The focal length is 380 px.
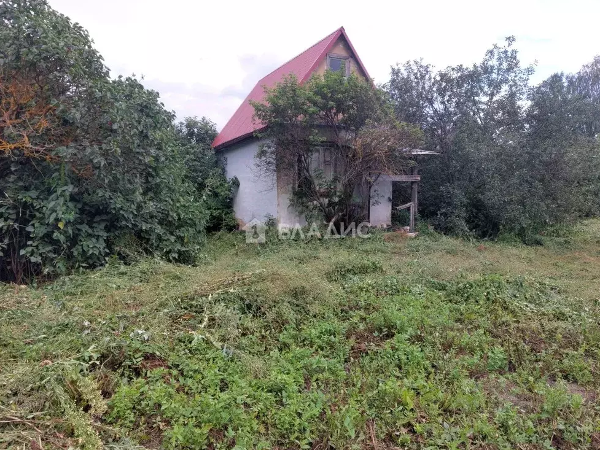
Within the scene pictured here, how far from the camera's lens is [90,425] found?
2165mm

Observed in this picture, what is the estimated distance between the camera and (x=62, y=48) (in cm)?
496

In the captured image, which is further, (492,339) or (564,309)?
(564,309)

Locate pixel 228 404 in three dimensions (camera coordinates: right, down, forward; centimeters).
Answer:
(-46, 116, 242)

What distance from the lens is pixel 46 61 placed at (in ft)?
16.3

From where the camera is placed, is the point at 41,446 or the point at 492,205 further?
the point at 492,205

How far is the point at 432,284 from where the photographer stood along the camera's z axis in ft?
16.7

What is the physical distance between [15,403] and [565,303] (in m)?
5.47

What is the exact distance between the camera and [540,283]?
5248 mm

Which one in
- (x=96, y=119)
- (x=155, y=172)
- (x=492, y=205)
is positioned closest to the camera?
(x=96, y=119)

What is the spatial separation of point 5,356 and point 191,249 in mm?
3818

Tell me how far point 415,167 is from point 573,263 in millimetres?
4336

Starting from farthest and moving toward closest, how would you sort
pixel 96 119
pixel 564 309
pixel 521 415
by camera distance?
pixel 96 119, pixel 564 309, pixel 521 415

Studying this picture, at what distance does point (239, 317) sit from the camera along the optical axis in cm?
371

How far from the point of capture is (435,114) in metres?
11.6

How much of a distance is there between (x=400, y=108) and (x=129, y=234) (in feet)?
29.6

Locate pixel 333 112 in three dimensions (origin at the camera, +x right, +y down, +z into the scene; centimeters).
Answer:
(79, -265, 883)

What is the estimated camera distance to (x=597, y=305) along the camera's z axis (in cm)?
442

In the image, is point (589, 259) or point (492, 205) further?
point (492, 205)

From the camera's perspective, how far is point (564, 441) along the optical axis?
7.69 feet

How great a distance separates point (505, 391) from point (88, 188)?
5534mm

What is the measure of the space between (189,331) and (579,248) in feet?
33.0

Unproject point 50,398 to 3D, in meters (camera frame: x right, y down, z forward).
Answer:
(-1.55, 1.08, 2.34)
